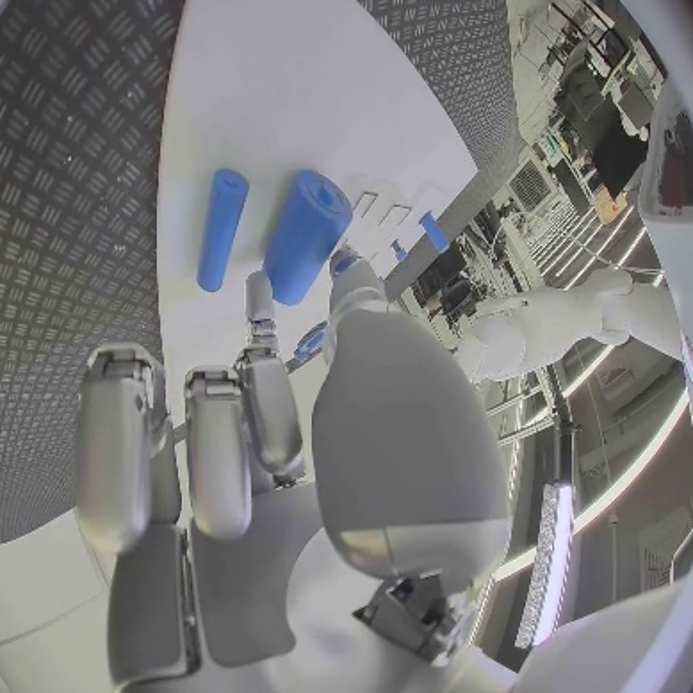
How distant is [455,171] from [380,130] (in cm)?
17.7

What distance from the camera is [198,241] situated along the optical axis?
0.097 meters

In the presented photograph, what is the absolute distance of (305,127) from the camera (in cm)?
8.9

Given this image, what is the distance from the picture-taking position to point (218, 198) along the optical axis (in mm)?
73

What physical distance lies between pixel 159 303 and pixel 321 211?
9.8 centimetres

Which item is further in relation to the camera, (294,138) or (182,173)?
(294,138)

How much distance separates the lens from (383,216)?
6.94 inches

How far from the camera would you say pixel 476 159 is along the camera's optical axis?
0.259 meters

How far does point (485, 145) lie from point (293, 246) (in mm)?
297

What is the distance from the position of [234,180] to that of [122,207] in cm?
4.6

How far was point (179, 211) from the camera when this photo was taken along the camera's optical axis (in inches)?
3.04

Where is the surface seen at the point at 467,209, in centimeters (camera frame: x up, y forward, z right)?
(23.2, 45.4, 26.7)

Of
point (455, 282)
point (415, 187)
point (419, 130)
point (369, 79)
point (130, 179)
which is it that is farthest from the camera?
point (455, 282)

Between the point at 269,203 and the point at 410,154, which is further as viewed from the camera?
the point at 410,154

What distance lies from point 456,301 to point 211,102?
6.283 feet

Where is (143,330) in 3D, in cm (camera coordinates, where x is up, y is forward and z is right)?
(0.8, 11.3, -12.4)

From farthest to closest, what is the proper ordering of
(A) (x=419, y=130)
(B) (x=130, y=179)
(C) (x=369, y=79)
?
1. (A) (x=419, y=130)
2. (C) (x=369, y=79)
3. (B) (x=130, y=179)

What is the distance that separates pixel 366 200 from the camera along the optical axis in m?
0.146

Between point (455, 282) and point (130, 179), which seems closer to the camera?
point (130, 179)

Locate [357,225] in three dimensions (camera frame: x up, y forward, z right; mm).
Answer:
(70, 166, 9)

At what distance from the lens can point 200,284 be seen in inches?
3.94

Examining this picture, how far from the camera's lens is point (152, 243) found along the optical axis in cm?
8.0

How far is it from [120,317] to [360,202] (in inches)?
6.09
